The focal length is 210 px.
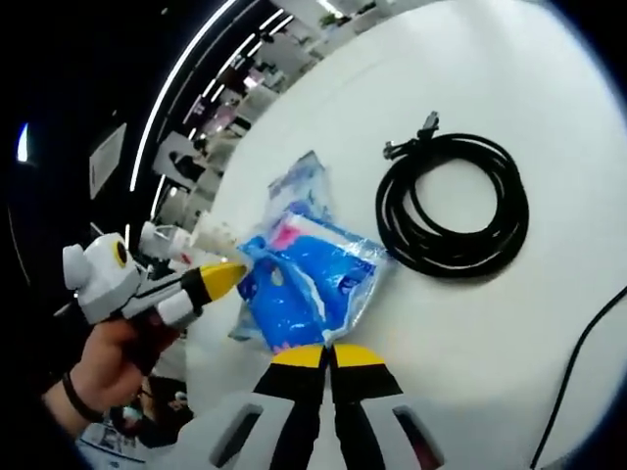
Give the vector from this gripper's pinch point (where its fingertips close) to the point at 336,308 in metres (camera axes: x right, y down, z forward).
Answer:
(-0.003, -0.017, -0.006)

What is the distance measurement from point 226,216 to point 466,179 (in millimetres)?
515

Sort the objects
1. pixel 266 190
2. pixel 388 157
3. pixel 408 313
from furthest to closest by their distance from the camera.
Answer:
1. pixel 266 190
2. pixel 388 157
3. pixel 408 313

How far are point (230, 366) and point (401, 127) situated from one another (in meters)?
0.363

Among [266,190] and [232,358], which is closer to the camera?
[232,358]

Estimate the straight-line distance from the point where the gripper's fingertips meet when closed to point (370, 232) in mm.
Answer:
78

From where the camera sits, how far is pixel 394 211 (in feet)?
0.463

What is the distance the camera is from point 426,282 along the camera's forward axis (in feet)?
0.382

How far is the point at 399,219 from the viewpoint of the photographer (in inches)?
5.33

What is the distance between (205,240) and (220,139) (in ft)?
8.576

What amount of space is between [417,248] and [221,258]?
35.0 centimetres

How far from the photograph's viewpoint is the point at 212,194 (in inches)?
128.91

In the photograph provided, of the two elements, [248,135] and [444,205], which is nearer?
[444,205]

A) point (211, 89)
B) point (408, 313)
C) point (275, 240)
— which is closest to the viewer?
point (408, 313)

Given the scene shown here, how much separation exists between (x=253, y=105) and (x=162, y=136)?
9.829ft

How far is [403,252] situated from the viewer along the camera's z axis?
12.4cm

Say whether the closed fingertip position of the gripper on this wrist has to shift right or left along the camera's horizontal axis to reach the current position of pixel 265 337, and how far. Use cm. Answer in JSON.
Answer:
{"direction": "left", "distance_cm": 5.8}

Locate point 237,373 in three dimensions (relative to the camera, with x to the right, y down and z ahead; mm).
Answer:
(-112, 167, 217)

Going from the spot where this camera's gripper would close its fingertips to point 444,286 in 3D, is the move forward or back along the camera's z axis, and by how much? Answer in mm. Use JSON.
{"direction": "back", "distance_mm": 21}

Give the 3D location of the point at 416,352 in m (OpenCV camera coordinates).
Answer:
(0.055, 0.063, 0.103)

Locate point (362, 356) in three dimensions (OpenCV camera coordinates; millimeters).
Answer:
(19, 53, 88)

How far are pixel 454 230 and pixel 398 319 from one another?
0.221 ft

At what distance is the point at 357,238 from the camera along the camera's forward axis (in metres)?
0.145

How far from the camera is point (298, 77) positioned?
2.057 metres

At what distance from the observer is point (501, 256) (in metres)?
0.082

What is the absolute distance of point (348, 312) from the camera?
11.5 centimetres

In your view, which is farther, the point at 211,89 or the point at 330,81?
the point at 211,89
